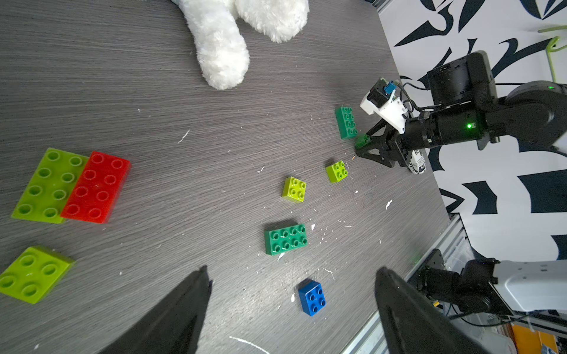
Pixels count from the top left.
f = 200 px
[request] In terms of depth, which comes first from the camera: point (190, 334) or point (142, 307)?
[reply] Looks like point (190, 334).
[request] If I'm looking through this camera, how far away is point (66, 267) (cm)?
[reply] Looks like 17.6 centimetres.
[request] please estimate depth for point (363, 313)
In cm, please.
[reply] Close to 36.5 centimetres.
[request] For this image, determine the depth of point (99, 207). In cm, please.
[reply] It's 19.2 centimetres away.
[request] How far into the scene is point (444, 133), counting from the camera (cm)?
[reply] About 32.1 centimetres from the camera.
[request] What is the depth value of point (408, 327) (cm)?
[reply] Point (408, 327) sits about 6.6 centimetres away.
